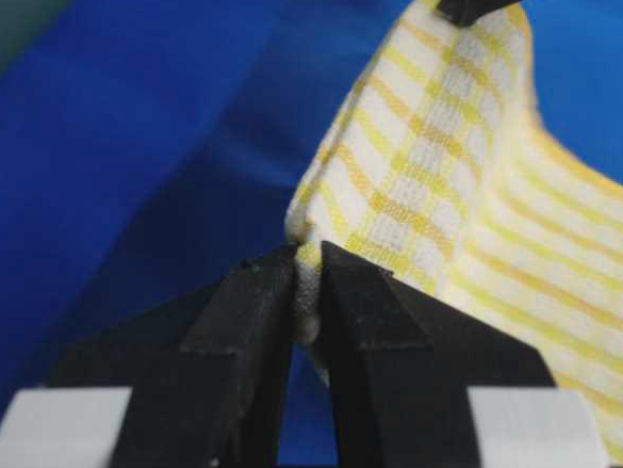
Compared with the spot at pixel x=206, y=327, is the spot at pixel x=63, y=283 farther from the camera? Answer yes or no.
yes
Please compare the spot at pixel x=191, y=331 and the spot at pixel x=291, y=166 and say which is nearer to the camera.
the spot at pixel x=191, y=331
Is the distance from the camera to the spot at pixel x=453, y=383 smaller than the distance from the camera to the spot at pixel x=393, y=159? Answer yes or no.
yes
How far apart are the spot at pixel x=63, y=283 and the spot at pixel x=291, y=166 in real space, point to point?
9.1 centimetres
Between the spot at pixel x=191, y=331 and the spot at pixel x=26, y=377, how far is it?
14.4 centimetres
